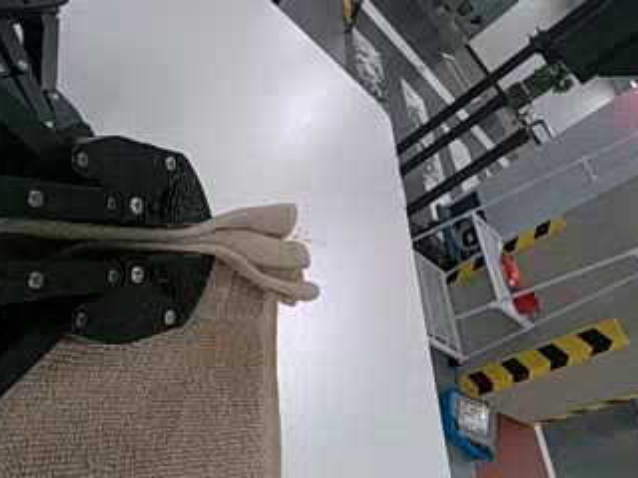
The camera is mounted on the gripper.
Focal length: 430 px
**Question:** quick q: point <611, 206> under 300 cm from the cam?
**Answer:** yes

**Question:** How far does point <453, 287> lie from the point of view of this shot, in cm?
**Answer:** 240.9 cm or so.

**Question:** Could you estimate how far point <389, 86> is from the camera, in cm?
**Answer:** About 381.7 cm from the camera.

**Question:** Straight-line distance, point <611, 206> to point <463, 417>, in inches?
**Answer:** Roughly 47.6 in.

